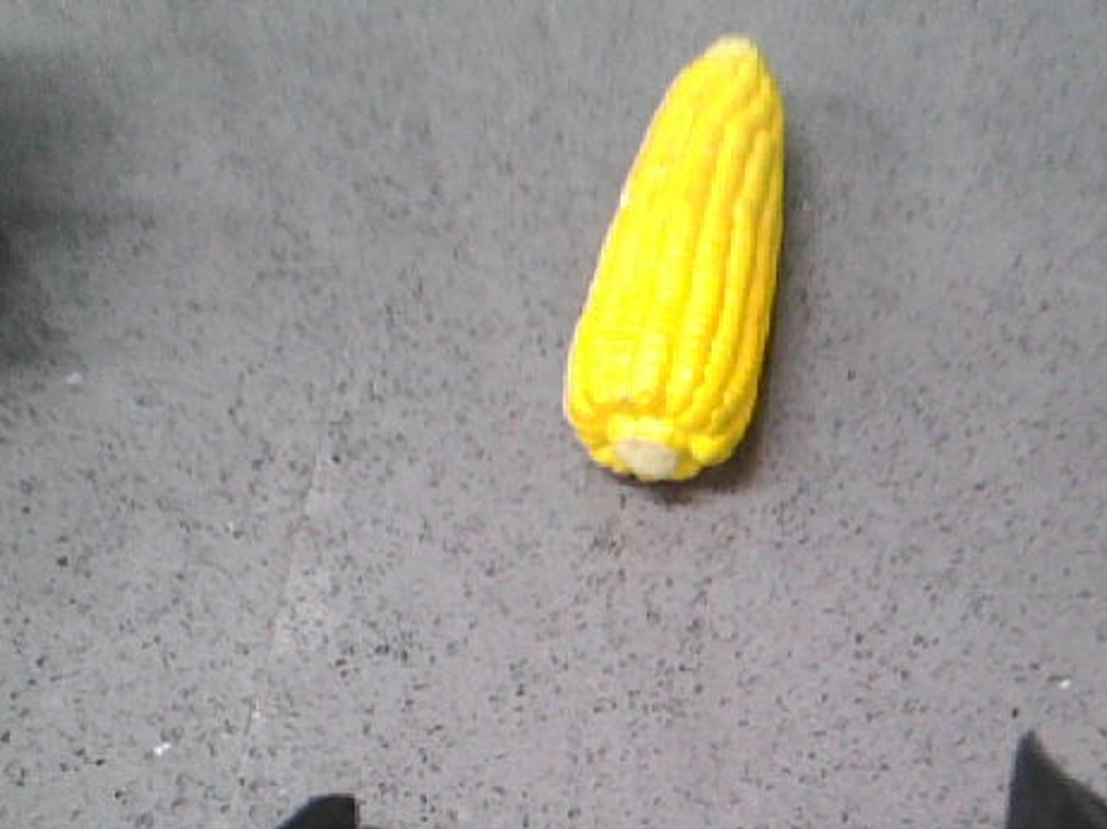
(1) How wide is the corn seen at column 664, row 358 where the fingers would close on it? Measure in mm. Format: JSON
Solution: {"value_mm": 49}
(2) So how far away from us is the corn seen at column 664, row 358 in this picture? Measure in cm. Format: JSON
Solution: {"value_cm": 29.7}
